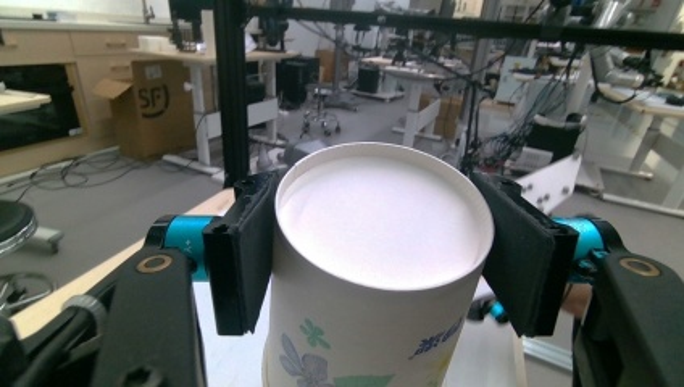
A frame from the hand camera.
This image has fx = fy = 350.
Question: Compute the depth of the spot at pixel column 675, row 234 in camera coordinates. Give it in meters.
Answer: 2.026

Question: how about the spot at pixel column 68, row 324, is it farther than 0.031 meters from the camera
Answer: Yes.

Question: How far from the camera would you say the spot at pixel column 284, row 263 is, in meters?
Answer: 0.081

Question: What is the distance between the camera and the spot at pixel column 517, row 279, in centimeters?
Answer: 8.0

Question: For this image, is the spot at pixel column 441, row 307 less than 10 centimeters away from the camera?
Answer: Yes.

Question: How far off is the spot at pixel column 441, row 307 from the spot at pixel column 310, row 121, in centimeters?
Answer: 339.4

